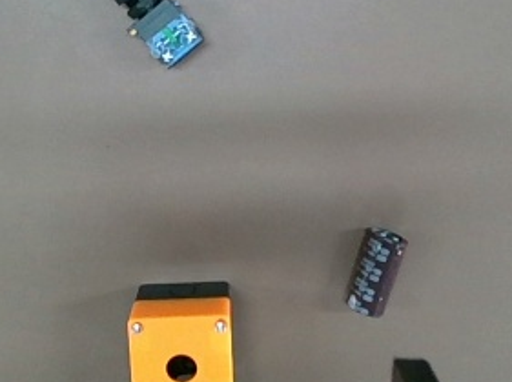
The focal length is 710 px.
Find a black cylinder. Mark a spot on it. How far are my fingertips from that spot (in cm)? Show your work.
Where the fingertips would meet: at (191, 375), depth ≈ 16.4 cm
Black cylinder: at (378, 270), depth ≈ 52.6 cm
Forward = object depth − fingertip depth = 52.6 − 16.4 = 36.2 cm
Right of the fingertips ≈ 11.5 cm
Down from the fingertips ≈ 5.3 cm
Distance = √(forward² + right² + down²) = √(36.2² + 11.5² + 5.3²) = 38.4 cm
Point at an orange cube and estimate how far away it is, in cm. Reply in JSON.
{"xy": [181, 359], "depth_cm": 51.0}
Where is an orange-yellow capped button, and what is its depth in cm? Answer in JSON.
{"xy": [146, 11], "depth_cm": 48.9}
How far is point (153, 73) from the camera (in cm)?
52.1
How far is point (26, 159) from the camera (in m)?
0.53
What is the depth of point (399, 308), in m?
0.56
